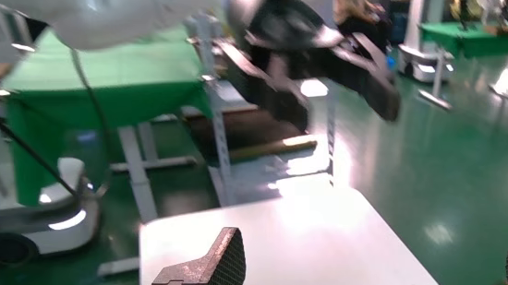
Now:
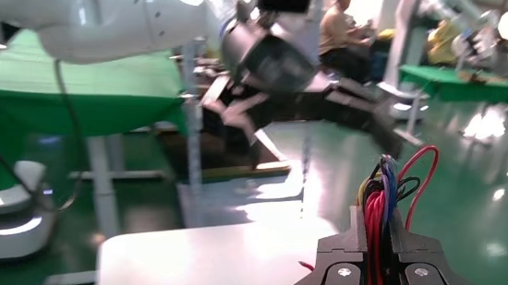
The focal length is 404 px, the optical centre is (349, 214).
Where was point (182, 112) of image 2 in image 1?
[204, 94]
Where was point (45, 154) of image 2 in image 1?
[83, 150]
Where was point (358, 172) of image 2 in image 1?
[386, 140]
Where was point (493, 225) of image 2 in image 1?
out of view
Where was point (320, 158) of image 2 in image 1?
[345, 129]
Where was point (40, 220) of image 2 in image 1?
[86, 213]
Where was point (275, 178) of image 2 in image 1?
[302, 153]
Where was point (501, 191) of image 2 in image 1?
out of view
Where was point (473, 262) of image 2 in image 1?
out of view
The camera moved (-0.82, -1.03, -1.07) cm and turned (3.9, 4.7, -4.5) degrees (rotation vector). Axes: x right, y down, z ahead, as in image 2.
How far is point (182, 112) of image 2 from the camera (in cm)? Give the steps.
Same point in image 1: (204, 94)
Lens distortion: small
With the camera's turn undone = (204, 94) rotated by (-3.9, -4.7, 4.5) degrees = (178, 108)
Parallax in x = 178 − 182 = -4 px, too small to triangulate
Depth ≈ 142.2 cm
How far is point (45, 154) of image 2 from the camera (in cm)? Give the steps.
Same point in image 1: (83, 150)
Lens distortion: small
With the camera's turn undone = (83, 150) rotated by (-3.9, -4.7, 4.5) degrees = (41, 152)
Parallax in x = 41 − 45 = -4 px, too small to triangulate
Depth ≈ 270.3 cm
